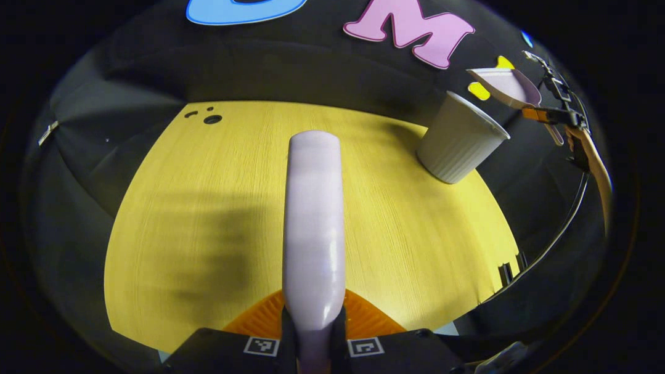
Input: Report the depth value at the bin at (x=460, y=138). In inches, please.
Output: 15.7 inches
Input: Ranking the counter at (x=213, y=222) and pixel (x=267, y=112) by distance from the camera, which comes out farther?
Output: pixel (x=267, y=112)
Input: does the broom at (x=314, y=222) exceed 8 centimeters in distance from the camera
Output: yes
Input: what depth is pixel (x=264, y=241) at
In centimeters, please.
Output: 27.6 centimeters
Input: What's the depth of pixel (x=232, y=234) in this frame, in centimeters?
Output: 27.0 centimeters
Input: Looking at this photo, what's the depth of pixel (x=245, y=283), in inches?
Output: 8.9 inches
